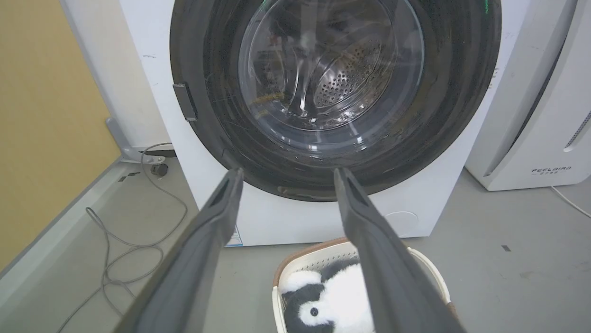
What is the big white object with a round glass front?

A front-loading washing machine.

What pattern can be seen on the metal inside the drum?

The metal inside the drum has a pattern of small round holes.

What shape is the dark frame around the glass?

Round, like a ring.

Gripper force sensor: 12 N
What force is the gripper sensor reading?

The gripper force sensor reads 12 N.

Estimate the distance from the camera to the door at column 210, row 91.

It's about 36.6 cm away.

